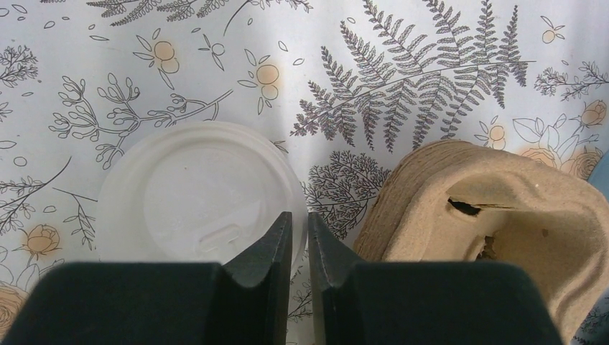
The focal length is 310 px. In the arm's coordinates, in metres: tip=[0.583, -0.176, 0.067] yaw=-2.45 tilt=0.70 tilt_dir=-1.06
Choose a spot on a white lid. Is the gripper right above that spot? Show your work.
White lid: pixel (200, 188)
Spot straight below the gripper: (292, 195)
Gap right in the picture ~ -0.054 m
Gap up in the picture ~ 0.005 m
Picture right, in the arm's axes = (cos(yaw), sin(yaw)) = (cos(-2.45), sin(-2.45)) = (-0.770, -0.638)
Picture up, in the arm's axes = (-sin(yaw), cos(yaw)) = (0.638, -0.770)
Move = gap right * picture right + gap up * picture up = -0.054 * (-0.770, -0.638) + 0.005 * (0.638, -0.770) = (0.045, 0.031) m
Target = tip + move = (0.583, -0.176) + (0.045, 0.031) = (0.628, -0.145) m
Distance to move = sqrt(0.045**2 + 0.031**2) = 0.055 m
Lined up (within 0.02 m)? 0.055 >= 0.02, so no
